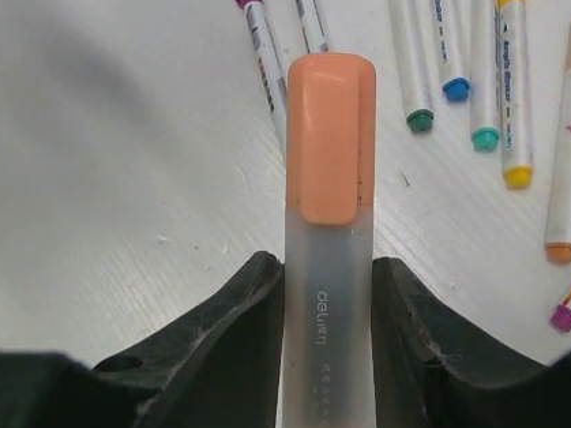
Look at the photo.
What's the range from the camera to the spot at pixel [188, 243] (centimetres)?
That's 25.3 centimetres.

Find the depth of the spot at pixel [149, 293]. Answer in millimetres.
Somewhere near 251 millimetres.

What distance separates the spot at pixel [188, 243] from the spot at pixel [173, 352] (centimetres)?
approx 17.4 centimetres

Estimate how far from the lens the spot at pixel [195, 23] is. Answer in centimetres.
I'd say 28.1 centimetres.

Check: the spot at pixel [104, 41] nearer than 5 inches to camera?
No.

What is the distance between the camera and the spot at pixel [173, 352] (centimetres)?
It's about 8.1 centimetres away.

